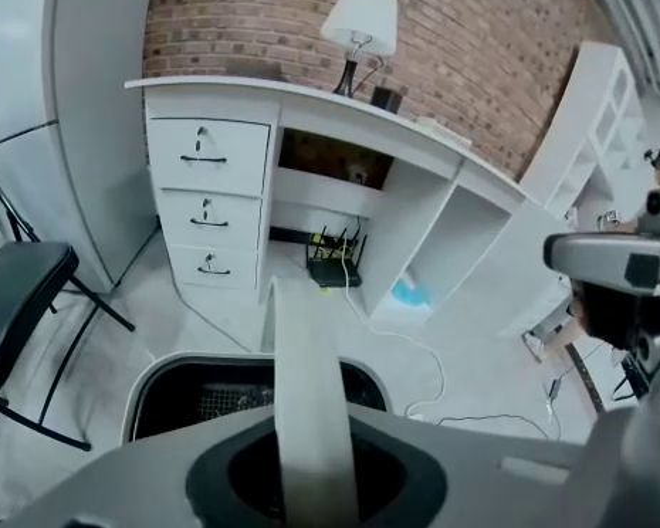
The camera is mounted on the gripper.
In this image, the depth of the spot at (x=159, y=227) is roughly 1.024 m.
The spot at (x=310, y=406) lies at a distance from the spot at (x=213, y=128) of about 0.573 m.
Of the pair the spot at (x=196, y=138) and the spot at (x=474, y=217), the one farther out is the spot at (x=474, y=217).
Of the pair the spot at (x=118, y=244) and the spot at (x=213, y=128), the one farther out is the spot at (x=118, y=244).
Of the spot at (x=310, y=406) and the spot at (x=217, y=318), the one in front from the camera's view is the spot at (x=310, y=406).
The direct distance between the spot at (x=474, y=217) and the spot at (x=196, y=138) works out to 1.014 m.
